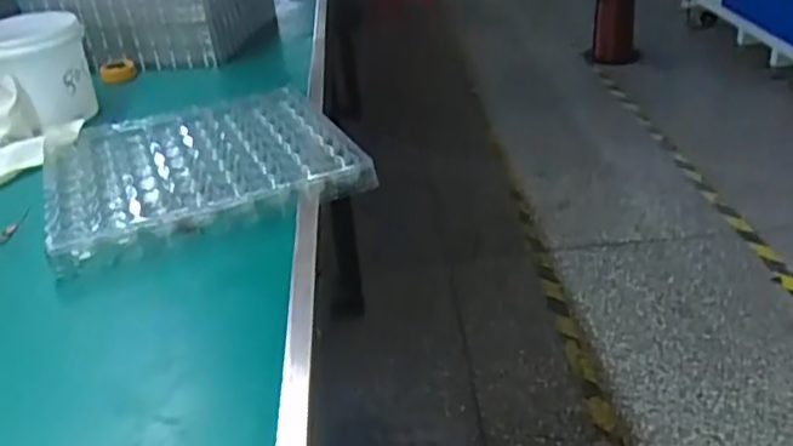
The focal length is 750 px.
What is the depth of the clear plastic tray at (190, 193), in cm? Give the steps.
Edges: (45, 252), (371, 159)
Actual span ≈ 34.6 cm
Span in the image = √((371 − 45)² + (252 − 159)²) = 339 px
Depth = focal length × actual span ÷ span in the image = 750 × 34.6 ÷ 339 = 76.5 cm
